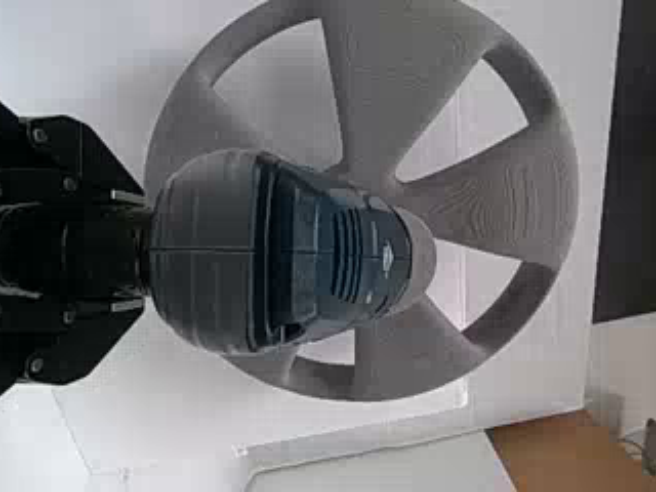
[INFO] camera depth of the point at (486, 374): 1.172 metres
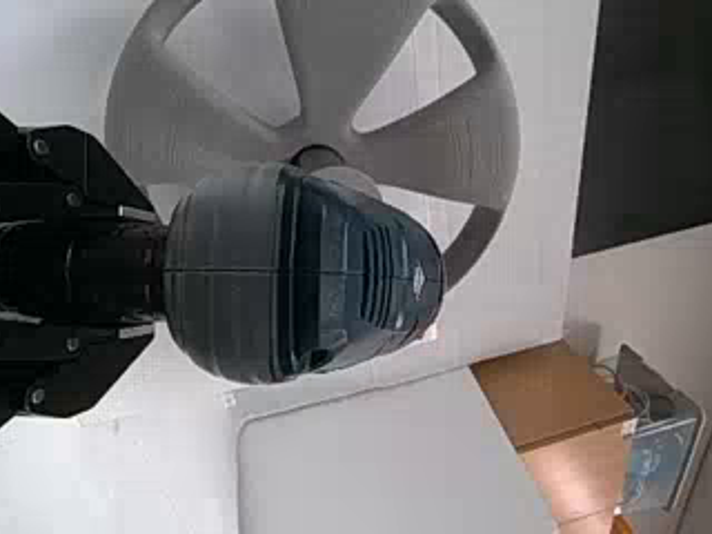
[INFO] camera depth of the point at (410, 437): 1.217 metres
